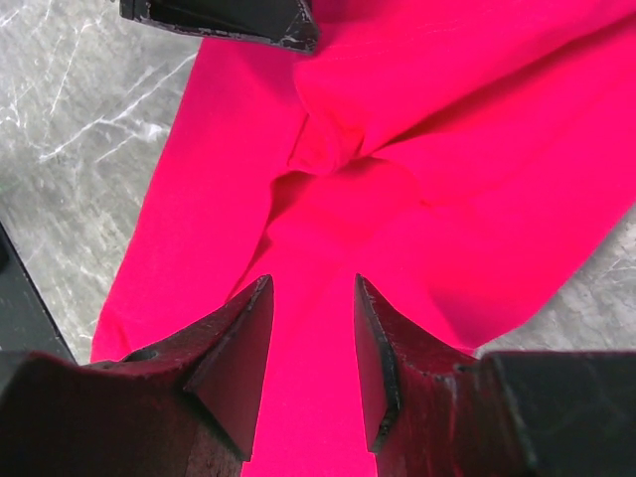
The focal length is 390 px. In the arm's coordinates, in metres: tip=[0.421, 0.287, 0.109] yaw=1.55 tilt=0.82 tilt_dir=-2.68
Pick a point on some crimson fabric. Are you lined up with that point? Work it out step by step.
Crimson fabric: pixel (444, 156)
Spot straight below the gripper: (372, 252)
Gap right in the picture: about 0.034 m
Gap up in the picture: about 0.050 m
Picture right, in the arm's axes = (cos(yaw), sin(yaw)) = (cos(1.55), sin(1.55)) = (0.021, 1.000)
Picture up, in the arm's axes = (-sin(yaw), cos(yaw)) = (-1.000, 0.021)
Move = gap right * picture right + gap up * picture up = 0.034 * (0.021, 1.000) + 0.050 * (-1.000, 0.021) = (-0.049, 0.035) m
Goal = tip + move = (0.421, 0.287) + (-0.049, 0.035) = (0.372, 0.322) m
Length of the move = sqrt((-0.049)^2 + 0.035^2) = 0.060 m
Lined up (within 0.02 m)? 0.060 >= 0.02, so no
